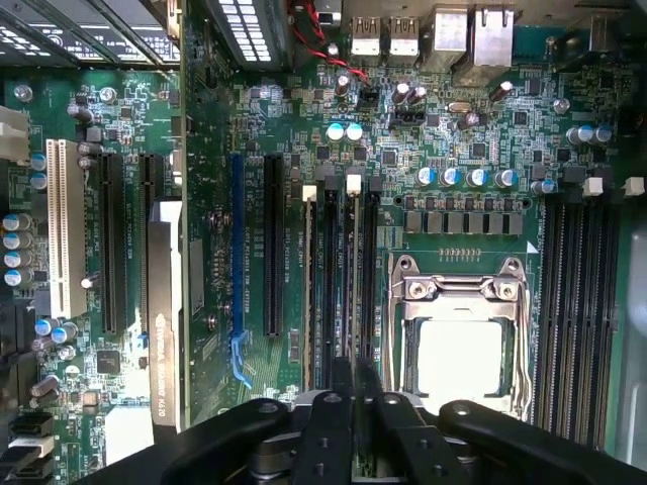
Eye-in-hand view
What is the depth value of pixel (55, 158) (mm)?
Answer:
184
Find the depth of pixel (572, 247). Report lengths in mm.
Answer:
203
Could you estimate how far pixel (245, 333) is from the camera (mm)?
Answer:
204
Straight-line distance, pixel (245, 333) to pixel (274, 178) (mm)?
Answer:
81
What distance separates pixel (274, 178) from the camera (mm)?
Answer:
198
Between pixel (43, 109) and pixel (453, 373), what's the distance (mm)?
Answer:
246
